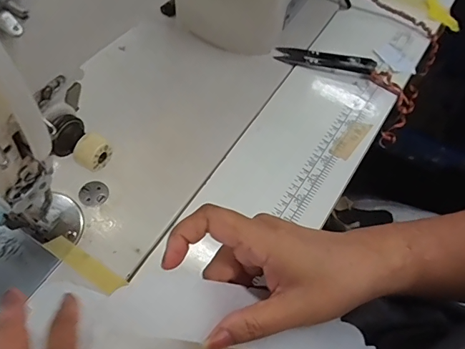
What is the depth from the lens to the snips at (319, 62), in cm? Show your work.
Edge pixels: (274, 56), (376, 70)
Actual size parallel to the image plane ~ 10.8 cm
Size in pixels = sqrt((376 - 274)**2 + (70 - 56)**2) = 103 px
Focal length ~ 410 px
Depth = focal length * actual size / size in pixels = 410 * 10.8 / 103 = 43.0 cm
